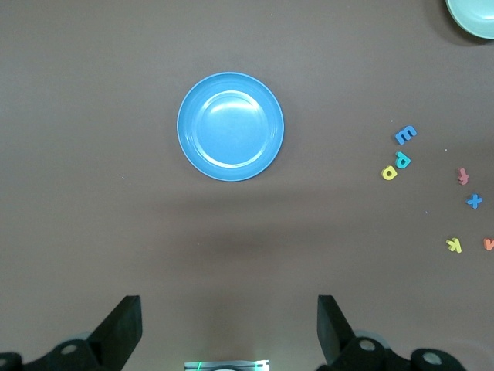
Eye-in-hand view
TCP to the blue plate @ <230, 127> along tool axis	16.3 inches
the blue plate @ <230, 127> height off gripper centerline, wrist view	up: 5.6 inches
the blue plate @ <230, 127> left-right relation to gripper	left
